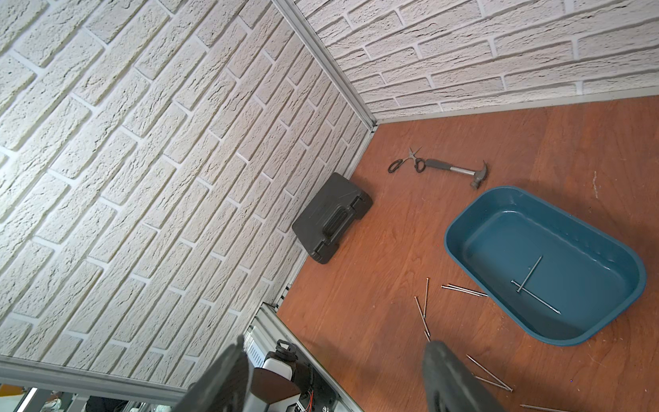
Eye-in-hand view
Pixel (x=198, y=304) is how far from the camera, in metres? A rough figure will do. 0.79 metres.
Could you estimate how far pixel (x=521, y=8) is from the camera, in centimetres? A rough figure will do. 48 centimetres, roughly.
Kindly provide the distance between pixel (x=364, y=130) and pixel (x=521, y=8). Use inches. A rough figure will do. About 25 inches, straight-line.
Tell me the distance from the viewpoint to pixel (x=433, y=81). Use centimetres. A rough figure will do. 72 centimetres or so.
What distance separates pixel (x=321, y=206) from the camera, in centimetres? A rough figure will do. Roughly 86 centimetres from the viewpoint.
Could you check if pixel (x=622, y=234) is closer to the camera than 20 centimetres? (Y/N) N
